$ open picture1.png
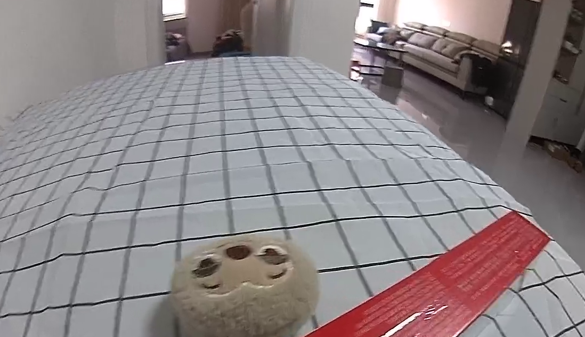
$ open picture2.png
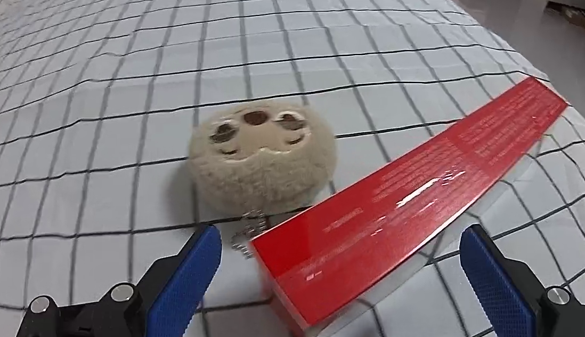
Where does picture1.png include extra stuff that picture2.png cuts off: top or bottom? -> top
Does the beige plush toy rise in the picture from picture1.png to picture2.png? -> yes
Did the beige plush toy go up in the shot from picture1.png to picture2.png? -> yes
